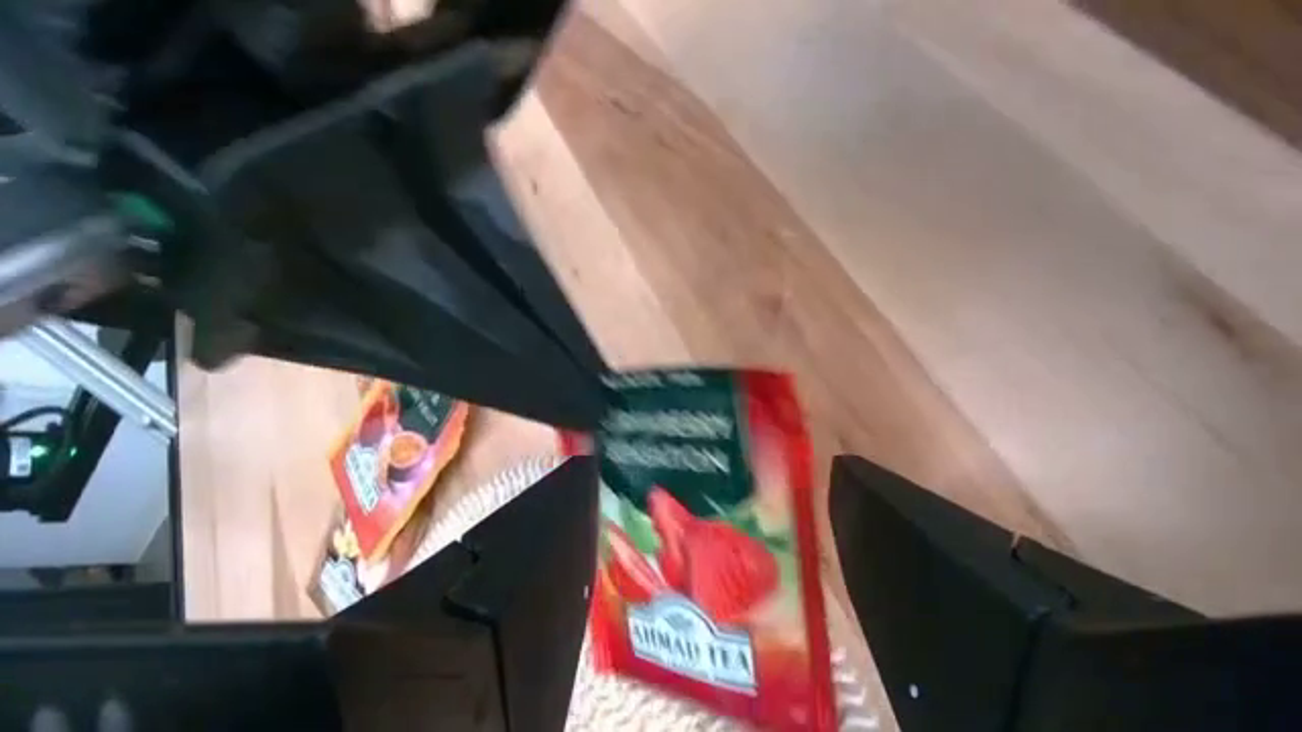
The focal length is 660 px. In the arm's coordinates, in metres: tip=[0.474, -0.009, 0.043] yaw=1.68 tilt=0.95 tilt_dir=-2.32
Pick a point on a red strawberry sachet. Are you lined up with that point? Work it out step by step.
Red strawberry sachet: at (676, 525)
Where the gripper would land if lowered straight down: (763, 482)
Gap right in the picture ≈ -0.021 m
Gap up in the picture ≈ -0.007 m
Picture right, in the arm's axes = (cos(yaw), sin(yaw)) = (cos(1.68), sin(1.68)) = (-0.109, 0.994)
Picture up, in the arm's axes = (-sin(yaw), cos(yaw)) = (-0.994, -0.109)
Move = gap right × picture right + gap up × picture up = -0.021 × (-0.109, 0.994) + (-0.007) × (-0.994, -0.109) = (0.009, -0.020) m
Target = tip + move = (0.474, -0.009) + (0.009, -0.020) = (0.483, -0.029) m
Distance to move = √(0.009² + (-0.020)²) = 0.022 m
Lined up (within 0.02 m)? 0.022 ≥ 0.02, so no
